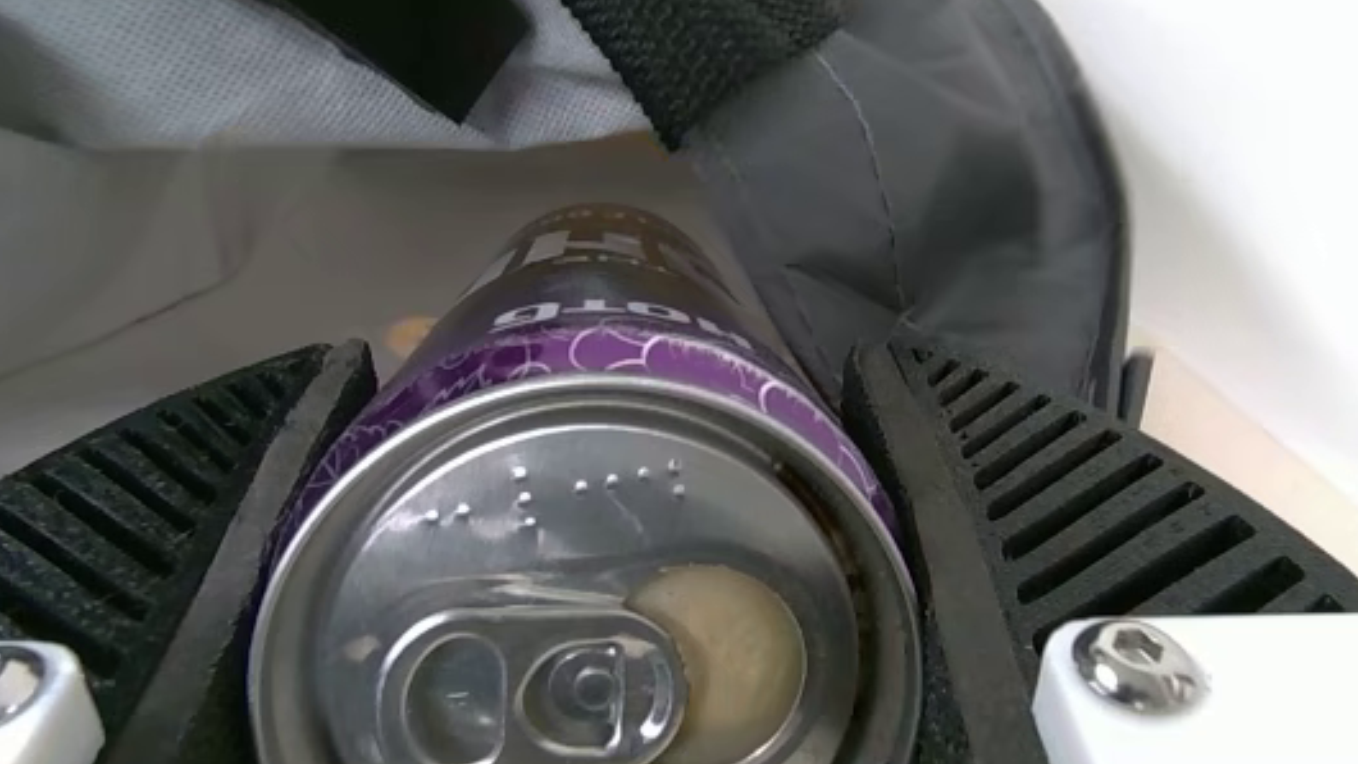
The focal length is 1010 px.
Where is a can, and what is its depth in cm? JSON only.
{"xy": [582, 644], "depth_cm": 7.9}
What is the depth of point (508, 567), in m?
0.082
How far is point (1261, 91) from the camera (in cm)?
35.4
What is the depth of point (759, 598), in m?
0.083
